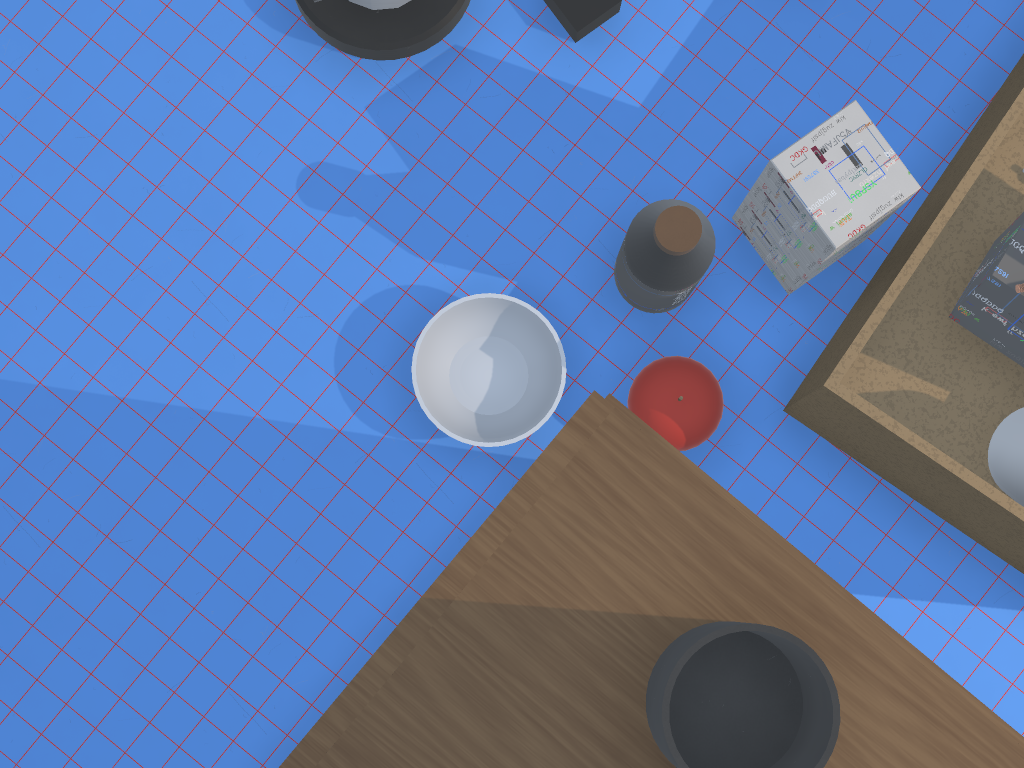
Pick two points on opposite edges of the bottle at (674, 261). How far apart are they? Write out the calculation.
Actual span: about 5.7 cm
Endpoints: (625, 237), (702, 275)
Span in the image = sqrt((702 - 625)^2 + (275 - 237)^2) = 86 px
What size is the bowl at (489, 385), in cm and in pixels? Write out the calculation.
Actual span: about 10.7 cm
Endpoints: (489, 293), (489, 446)
Span in the image = 446 - 293 = 153 px
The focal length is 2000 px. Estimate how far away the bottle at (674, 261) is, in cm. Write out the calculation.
Depth = focal length * actual span / span in the image = 2000 * 5.7 / 86 = 132.6 cm
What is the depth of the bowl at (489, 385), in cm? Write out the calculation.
Depth = focal length * actual span / span in the image = 2000 * 10.7 / 153 = 139.9 cm
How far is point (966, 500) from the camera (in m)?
1.310
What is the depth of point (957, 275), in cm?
144.1
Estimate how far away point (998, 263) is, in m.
1.351
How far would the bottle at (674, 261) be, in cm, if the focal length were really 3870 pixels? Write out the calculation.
Depth = focal length * actual span / span in the image = 3870 * 5.7 / 86 = 256.5 cm
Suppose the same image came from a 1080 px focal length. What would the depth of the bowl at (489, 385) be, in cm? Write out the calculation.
Depth = focal length * actual span / span in the image = 1080 * 10.7 / 153 = 75.5 cm
